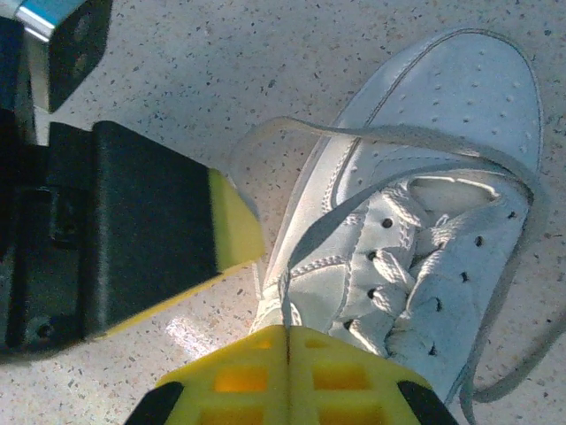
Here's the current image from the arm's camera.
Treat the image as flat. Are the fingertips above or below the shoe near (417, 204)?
below

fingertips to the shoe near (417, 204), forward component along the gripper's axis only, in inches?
2.0in

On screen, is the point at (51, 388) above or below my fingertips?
below

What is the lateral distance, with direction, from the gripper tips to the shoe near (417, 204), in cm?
right: 4.9cm

